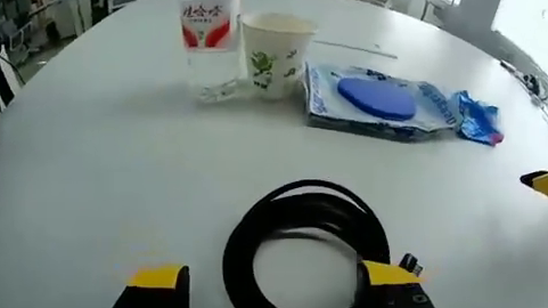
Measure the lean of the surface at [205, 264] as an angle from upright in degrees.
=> 90°.
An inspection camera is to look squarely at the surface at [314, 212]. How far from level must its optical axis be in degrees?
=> 72°.
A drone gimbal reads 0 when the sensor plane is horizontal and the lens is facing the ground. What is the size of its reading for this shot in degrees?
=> 42°.
